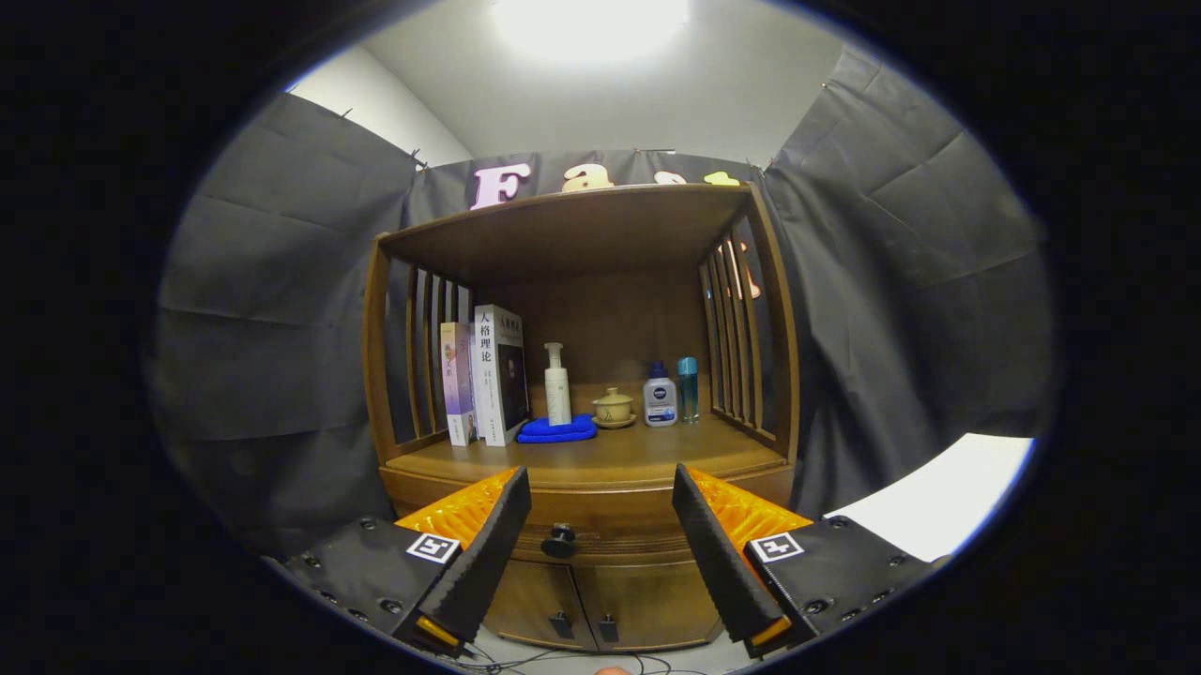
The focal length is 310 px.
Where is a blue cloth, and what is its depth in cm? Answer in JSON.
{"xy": [539, 432], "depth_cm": 49.2}
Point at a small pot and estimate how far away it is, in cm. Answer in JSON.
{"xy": [615, 411], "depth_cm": 55.8}
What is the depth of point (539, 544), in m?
0.290
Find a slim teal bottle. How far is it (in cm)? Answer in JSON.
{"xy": [686, 367], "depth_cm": 55.6}
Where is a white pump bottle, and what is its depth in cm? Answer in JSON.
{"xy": [556, 373], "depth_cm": 56.2}
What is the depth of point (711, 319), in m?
0.611
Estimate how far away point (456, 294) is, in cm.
59.9
